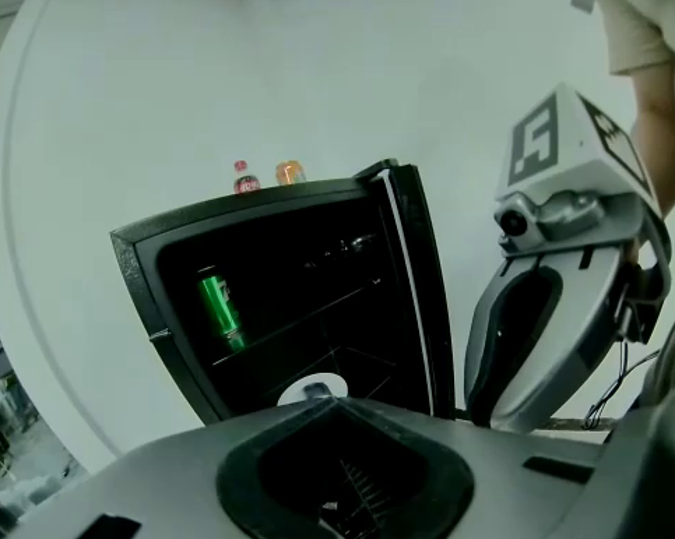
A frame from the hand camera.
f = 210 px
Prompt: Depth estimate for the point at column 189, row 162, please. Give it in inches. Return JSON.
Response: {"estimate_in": 19.3}

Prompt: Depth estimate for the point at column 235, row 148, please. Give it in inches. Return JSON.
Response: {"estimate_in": 23.2}

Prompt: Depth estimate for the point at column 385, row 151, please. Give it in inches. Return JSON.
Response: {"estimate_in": 26.6}

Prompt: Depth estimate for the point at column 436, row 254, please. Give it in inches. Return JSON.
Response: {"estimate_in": 13.1}

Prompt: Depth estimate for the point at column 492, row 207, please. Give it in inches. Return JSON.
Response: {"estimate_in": 21.6}

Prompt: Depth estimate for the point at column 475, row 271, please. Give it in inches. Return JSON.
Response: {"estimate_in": 24.5}

